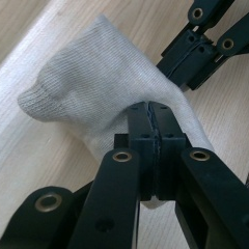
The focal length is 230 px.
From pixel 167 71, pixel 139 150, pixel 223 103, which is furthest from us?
pixel 223 103

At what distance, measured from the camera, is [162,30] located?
16.1 cm

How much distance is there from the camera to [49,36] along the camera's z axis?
143 mm

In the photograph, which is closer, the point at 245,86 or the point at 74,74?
the point at 74,74

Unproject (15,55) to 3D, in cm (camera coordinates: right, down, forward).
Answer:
(-6.5, -4.1, 13.6)

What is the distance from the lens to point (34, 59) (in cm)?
13.8

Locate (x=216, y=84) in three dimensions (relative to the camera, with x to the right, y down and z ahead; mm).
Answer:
(66, -29, 159)

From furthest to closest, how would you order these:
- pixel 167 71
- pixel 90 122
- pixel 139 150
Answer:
pixel 167 71 > pixel 90 122 > pixel 139 150

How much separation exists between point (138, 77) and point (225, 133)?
0.303 ft

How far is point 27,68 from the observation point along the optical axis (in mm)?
136

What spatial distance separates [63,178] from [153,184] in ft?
0.22

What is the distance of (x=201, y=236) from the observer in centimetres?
6.1

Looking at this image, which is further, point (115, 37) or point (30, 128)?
point (30, 128)

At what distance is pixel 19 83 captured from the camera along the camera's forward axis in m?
0.13

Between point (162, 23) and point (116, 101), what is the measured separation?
0.341 ft

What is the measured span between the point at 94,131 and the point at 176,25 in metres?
0.12

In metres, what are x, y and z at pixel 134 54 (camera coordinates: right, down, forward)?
(0.004, -0.027, 0.086)

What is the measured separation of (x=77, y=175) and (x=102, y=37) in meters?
0.08

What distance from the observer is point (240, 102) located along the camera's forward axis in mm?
159

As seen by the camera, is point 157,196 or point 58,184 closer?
point 157,196

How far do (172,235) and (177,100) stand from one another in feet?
0.27

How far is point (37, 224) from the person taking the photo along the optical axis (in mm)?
50

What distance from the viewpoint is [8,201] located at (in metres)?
0.12
